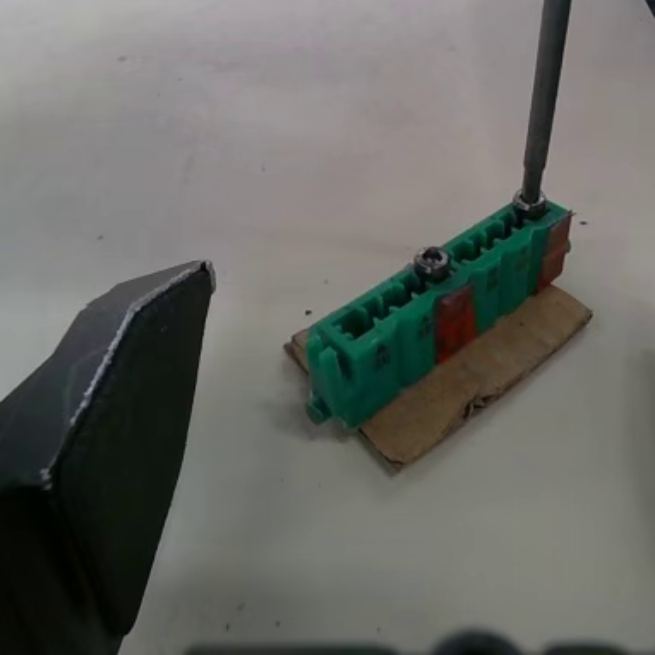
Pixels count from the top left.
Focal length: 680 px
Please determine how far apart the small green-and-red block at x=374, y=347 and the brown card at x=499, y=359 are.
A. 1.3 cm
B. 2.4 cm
B.
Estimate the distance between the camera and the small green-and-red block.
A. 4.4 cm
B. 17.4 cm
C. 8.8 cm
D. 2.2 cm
C.
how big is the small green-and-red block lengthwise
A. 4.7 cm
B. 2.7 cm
A.
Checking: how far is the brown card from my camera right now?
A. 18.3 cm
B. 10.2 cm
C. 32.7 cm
B.
